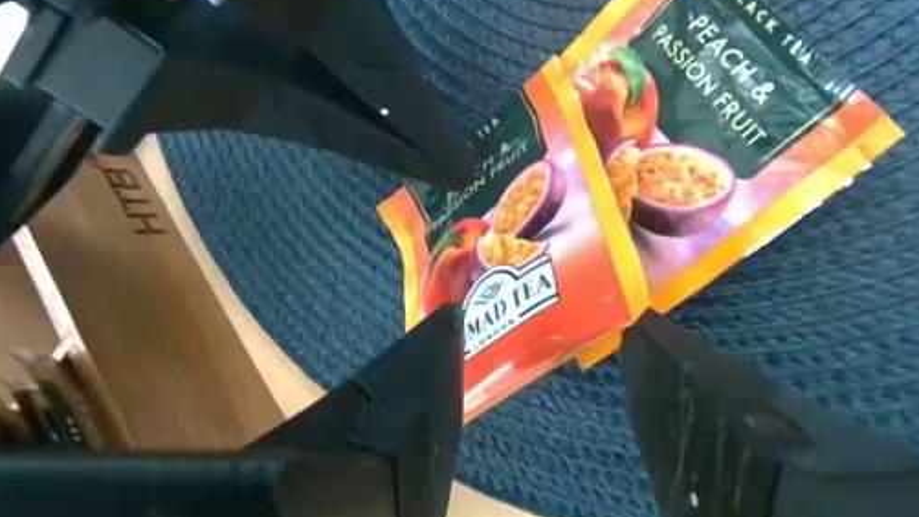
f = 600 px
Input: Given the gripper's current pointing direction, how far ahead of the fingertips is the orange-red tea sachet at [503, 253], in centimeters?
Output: Estimated 3.7 centimeters.
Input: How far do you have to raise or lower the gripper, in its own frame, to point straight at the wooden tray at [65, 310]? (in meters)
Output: You'd move 0.021 meters down.
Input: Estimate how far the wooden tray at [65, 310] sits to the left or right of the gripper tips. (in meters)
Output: Estimate: 0.131 meters left.
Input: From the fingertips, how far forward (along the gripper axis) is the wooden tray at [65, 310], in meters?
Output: Roughly 0.053 meters.
